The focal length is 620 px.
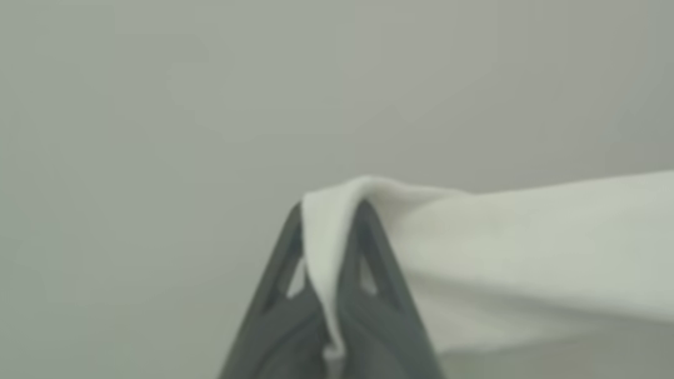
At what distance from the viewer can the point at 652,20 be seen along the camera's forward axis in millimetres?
520

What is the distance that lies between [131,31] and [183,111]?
0.247 ft

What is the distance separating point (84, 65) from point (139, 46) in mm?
47

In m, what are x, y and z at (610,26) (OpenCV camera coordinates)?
(0.237, -0.141, 0.519)

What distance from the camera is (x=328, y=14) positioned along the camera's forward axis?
1.640 feet

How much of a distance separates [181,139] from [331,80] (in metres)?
0.135

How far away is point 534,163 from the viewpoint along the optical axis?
541mm

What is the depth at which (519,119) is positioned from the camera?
0.532 m

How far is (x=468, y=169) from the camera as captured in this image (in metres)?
0.539

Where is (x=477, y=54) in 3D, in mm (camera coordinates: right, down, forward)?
(119, -116, 516)

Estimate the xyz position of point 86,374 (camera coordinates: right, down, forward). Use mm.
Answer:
(-226, 167, 555)

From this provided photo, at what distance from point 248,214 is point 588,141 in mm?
309

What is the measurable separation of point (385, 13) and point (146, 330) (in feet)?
1.138

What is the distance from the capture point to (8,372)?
549mm

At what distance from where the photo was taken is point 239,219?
0.533m

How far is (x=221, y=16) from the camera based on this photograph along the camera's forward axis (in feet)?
1.625

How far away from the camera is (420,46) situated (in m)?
0.512

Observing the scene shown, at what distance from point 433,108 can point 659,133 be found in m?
0.212
